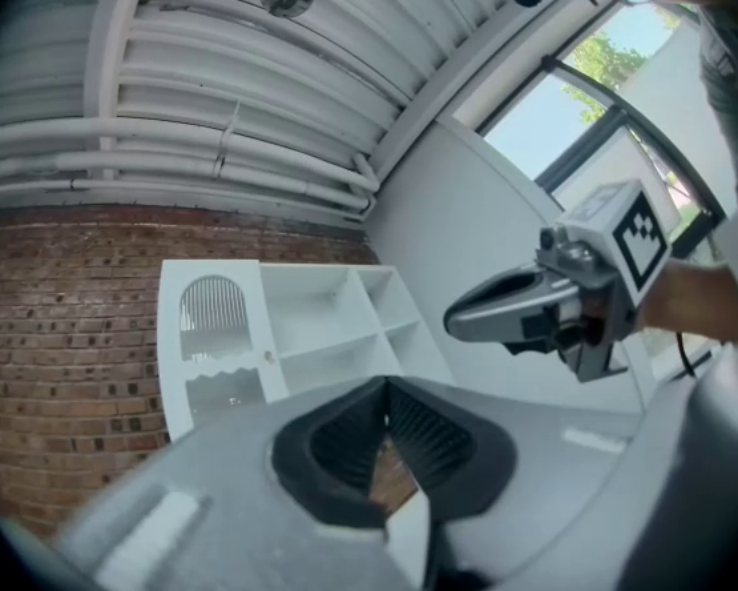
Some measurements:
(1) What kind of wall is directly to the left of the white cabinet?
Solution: A brick wall
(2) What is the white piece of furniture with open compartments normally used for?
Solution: Storing or displaying things
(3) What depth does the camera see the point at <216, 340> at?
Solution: Approximately 45.7 cm.
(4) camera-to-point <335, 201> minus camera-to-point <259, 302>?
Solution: Approximately 63.5 cm.
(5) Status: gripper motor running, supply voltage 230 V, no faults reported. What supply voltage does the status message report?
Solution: The reported supply voltage is 230 V.
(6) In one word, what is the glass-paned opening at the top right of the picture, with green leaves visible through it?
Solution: Window
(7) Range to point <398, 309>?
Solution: Approximately 105.2 cm.
